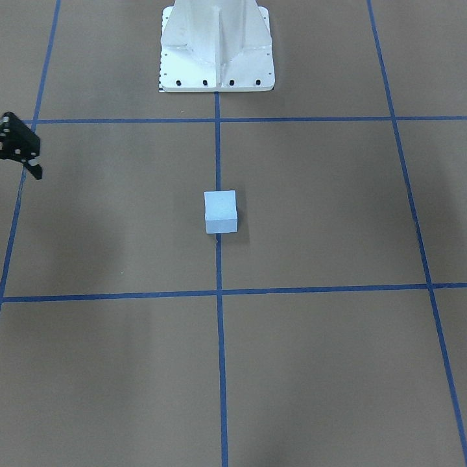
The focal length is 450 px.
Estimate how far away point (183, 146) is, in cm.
96.2
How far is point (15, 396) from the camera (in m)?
0.747
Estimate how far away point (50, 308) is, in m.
0.808
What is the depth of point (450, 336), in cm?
81.7
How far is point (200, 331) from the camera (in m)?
0.806
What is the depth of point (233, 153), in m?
0.961
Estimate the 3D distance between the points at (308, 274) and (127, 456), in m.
0.439
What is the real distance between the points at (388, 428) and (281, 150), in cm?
57.7
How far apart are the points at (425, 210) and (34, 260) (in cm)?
78.1
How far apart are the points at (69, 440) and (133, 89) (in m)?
0.726
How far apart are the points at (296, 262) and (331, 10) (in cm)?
70.9
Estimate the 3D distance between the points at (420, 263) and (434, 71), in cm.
50.9
